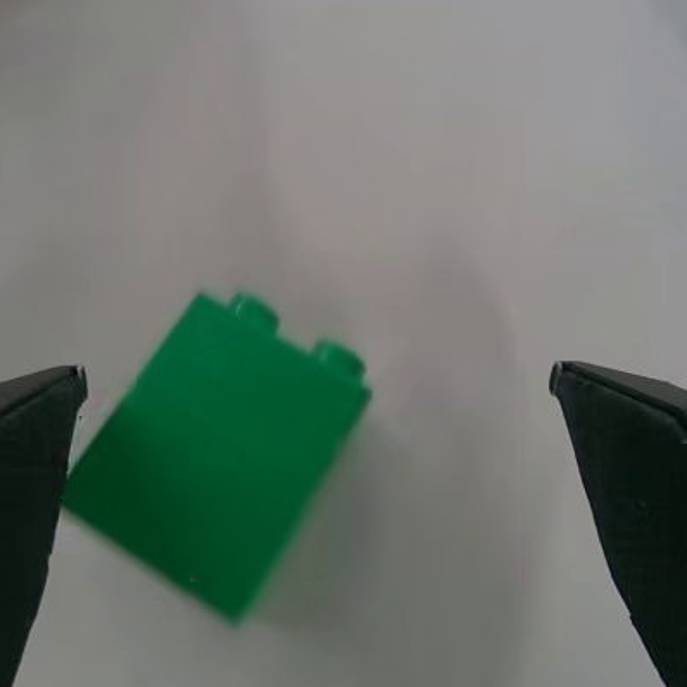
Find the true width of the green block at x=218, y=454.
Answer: 3.2 cm.
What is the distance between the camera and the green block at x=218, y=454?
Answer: 10.0 cm.
